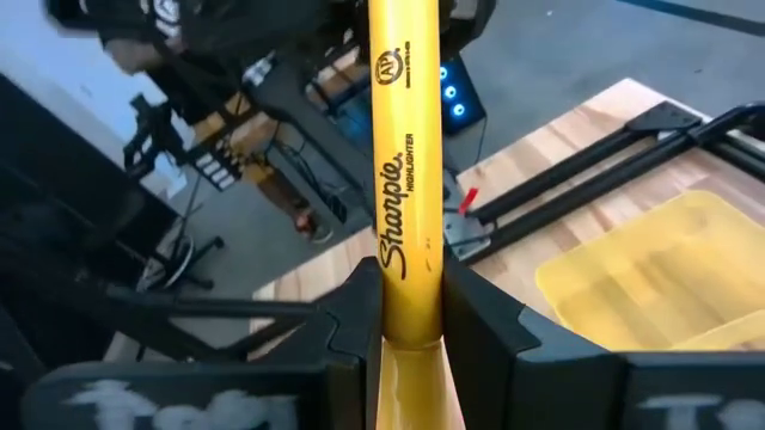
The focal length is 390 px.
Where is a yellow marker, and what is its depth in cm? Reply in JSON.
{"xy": [402, 18], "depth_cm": 9.1}
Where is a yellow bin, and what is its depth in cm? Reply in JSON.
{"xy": [654, 288], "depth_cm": 40.2}
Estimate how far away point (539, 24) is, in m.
2.596
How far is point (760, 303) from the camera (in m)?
0.349
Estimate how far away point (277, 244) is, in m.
2.374
